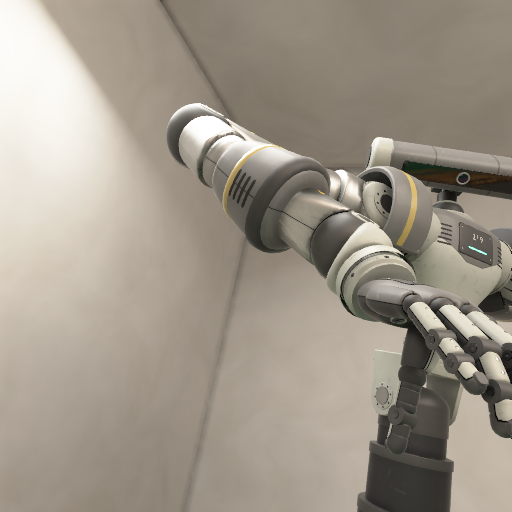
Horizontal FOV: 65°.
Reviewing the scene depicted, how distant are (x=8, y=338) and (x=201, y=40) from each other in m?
1.571

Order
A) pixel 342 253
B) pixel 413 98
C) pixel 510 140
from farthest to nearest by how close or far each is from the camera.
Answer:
pixel 510 140, pixel 413 98, pixel 342 253

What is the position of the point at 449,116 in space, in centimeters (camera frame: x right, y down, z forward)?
(101.8, -73.4, 209.7)

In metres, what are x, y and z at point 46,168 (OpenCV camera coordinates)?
(-0.692, -0.289, 1.316)

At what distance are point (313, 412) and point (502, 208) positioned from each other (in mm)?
1613

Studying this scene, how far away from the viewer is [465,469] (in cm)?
195.9

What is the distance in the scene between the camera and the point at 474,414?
2024mm

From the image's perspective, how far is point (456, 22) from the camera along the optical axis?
5.232 ft

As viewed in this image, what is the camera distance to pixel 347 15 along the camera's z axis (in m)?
1.662

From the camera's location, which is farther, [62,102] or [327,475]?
[327,475]

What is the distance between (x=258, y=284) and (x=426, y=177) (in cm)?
195.7

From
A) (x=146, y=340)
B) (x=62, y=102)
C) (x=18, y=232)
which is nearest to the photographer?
(x=18, y=232)

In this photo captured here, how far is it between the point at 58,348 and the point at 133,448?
73.0 centimetres

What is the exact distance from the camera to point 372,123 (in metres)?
2.271

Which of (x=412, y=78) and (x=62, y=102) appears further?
(x=412, y=78)

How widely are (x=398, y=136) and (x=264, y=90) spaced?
2.716 ft

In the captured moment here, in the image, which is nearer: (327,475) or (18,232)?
(18,232)

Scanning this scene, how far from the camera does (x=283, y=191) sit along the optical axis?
0.400m

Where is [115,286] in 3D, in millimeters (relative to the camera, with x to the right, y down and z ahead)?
(-586, 127, 1660)

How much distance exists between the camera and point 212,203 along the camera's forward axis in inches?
93.14

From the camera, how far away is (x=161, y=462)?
208.2 centimetres

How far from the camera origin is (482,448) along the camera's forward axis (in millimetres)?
1965

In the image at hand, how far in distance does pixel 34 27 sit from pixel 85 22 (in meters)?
0.229
